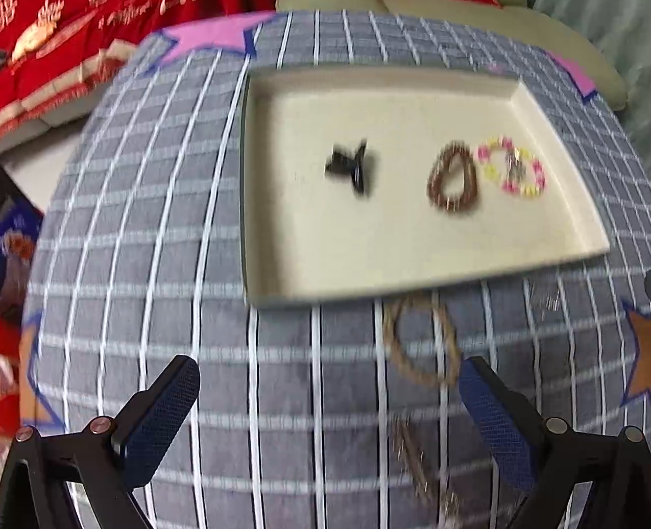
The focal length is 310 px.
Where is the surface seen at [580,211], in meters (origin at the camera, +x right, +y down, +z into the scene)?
(0.236, -0.050, 0.219)

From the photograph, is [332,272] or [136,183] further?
[136,183]

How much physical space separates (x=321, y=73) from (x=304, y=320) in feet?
0.71

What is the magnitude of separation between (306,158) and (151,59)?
0.998 ft

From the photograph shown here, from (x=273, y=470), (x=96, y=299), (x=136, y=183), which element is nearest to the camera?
(x=273, y=470)

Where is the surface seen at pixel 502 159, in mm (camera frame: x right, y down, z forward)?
(162, -97, 245)

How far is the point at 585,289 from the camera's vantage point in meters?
0.20

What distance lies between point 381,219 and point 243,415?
15.9 centimetres

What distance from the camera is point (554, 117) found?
0.933ft

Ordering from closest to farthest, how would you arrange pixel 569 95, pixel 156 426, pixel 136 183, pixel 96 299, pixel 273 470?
pixel 156 426 → pixel 273 470 → pixel 96 299 → pixel 136 183 → pixel 569 95

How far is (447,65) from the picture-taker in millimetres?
303

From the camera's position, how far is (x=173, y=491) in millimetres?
150

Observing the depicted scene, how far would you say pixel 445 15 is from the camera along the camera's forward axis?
573mm

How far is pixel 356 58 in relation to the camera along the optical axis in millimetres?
297

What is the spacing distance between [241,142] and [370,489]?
24.4 cm

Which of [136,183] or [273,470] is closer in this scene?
[273,470]

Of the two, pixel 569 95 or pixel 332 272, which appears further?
pixel 569 95

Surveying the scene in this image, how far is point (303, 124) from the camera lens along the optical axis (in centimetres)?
25.2

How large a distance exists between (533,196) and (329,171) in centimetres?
18.2

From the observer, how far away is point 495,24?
1.875ft

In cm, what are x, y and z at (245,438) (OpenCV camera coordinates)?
(-4.9, 10.6, 16.7)

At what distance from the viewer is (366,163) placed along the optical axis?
23.6cm

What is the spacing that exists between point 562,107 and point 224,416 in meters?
0.51
